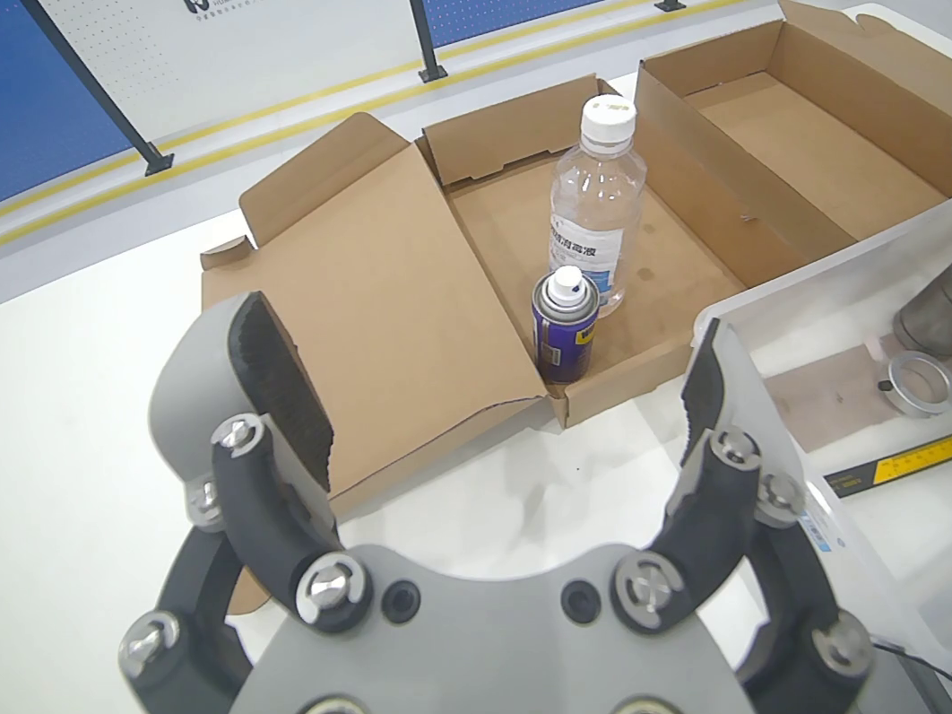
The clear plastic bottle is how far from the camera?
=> It's 26.3 cm away.
